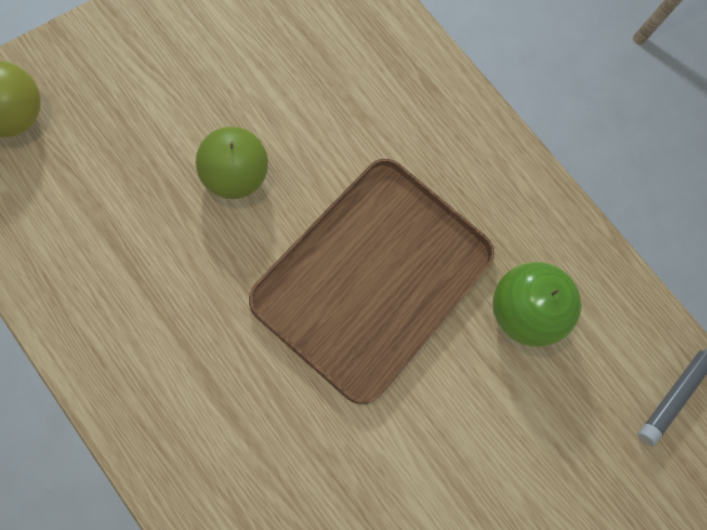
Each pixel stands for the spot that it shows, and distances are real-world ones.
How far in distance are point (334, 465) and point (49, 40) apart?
0.484m

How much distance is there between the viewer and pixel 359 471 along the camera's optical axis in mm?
614

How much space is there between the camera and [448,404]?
0.644m

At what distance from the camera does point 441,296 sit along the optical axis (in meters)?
0.670

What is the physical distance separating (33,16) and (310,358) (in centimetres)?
113.2

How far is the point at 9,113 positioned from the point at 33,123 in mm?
31

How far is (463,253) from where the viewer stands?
68.7 centimetres

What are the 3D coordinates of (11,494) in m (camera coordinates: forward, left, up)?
(1.148, 0.552, -0.372)

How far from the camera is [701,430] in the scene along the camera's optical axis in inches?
26.48

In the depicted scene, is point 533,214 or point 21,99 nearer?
point 21,99

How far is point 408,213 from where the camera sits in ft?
2.265

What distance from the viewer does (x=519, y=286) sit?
0.621 m

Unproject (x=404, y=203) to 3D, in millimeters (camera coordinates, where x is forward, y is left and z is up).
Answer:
(693, -49, 59)

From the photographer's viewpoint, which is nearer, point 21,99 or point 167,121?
point 21,99

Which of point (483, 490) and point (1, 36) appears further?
point (1, 36)

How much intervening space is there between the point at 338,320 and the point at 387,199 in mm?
129

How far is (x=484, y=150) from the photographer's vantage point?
727mm

